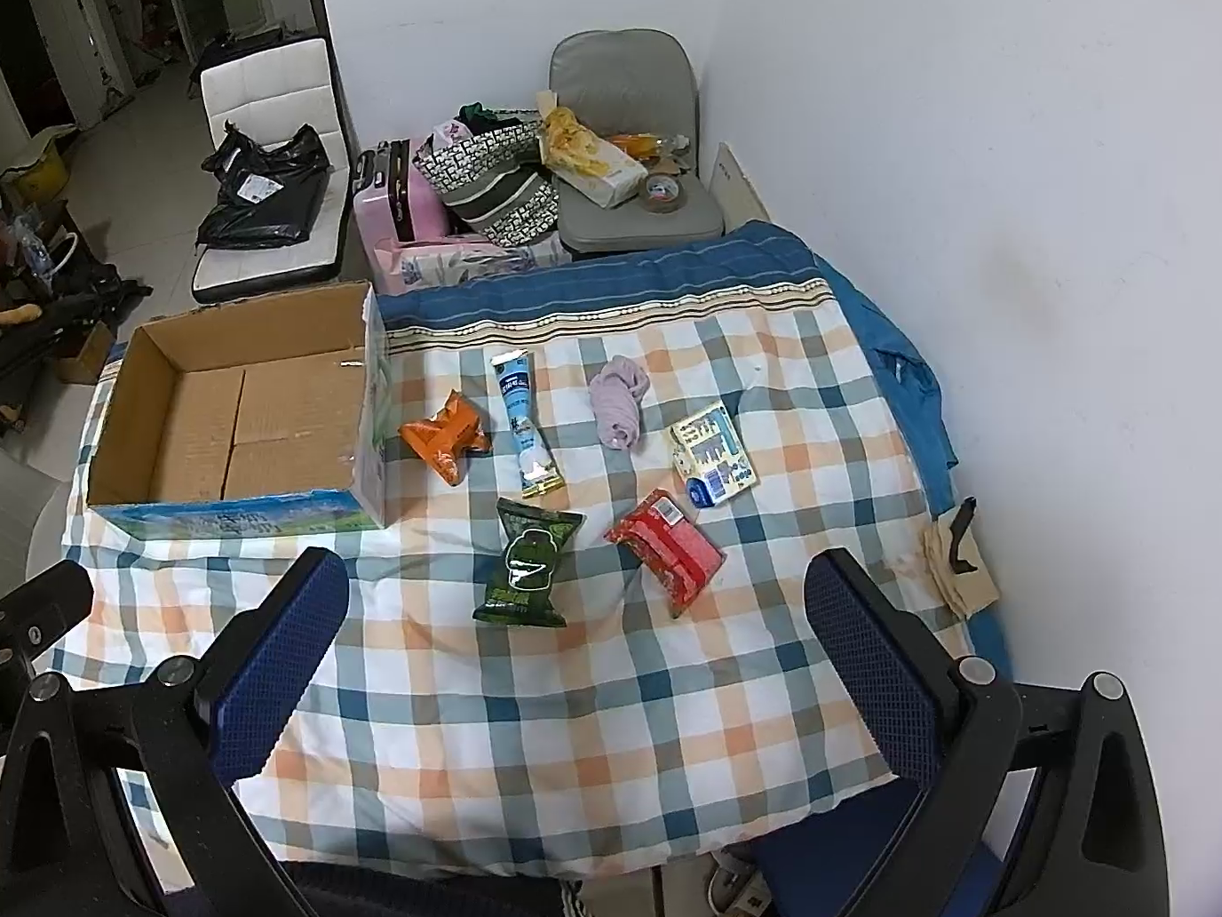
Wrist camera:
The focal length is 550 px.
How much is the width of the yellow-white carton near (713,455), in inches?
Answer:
2.9 inches
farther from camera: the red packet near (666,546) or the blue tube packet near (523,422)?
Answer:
The blue tube packet
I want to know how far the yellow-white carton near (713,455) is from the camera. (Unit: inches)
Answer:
21.0 inches
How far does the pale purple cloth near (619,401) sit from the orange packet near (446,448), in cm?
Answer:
18.6 centimetres
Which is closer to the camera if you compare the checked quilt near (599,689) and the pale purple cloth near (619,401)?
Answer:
The checked quilt
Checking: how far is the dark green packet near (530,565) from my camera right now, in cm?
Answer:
47.3 centimetres
